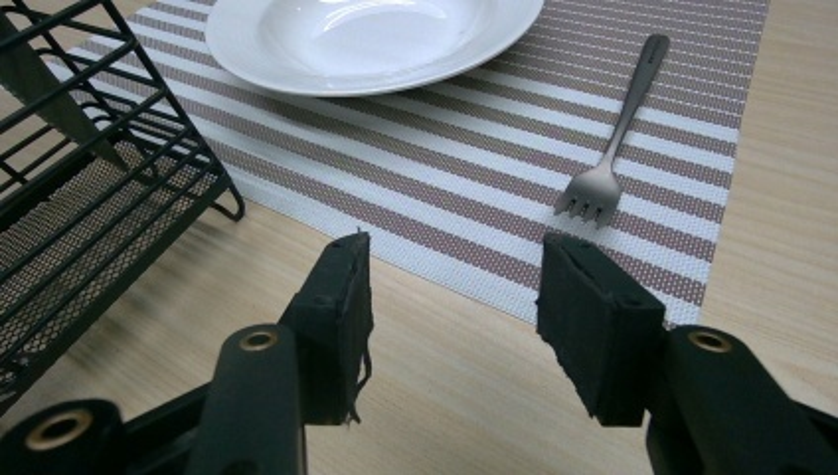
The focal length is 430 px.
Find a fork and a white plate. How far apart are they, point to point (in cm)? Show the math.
Fork: pixel (589, 200), depth ≈ 19.6 cm
White plate: pixel (303, 46), depth ≈ 29.1 cm
Offset in the image plane ≈ 19.3 cm
Depth offset = 29.1 - 19.6 = 9.5 cm
Total distance = √(offset in the image plane² + depth offset²) = √(19.3² + 9.5²) = 21.5 cm
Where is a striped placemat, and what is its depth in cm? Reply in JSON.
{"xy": [435, 165], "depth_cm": 22.3}
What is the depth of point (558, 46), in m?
0.279
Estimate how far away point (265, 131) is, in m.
0.252
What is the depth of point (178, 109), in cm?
16.3
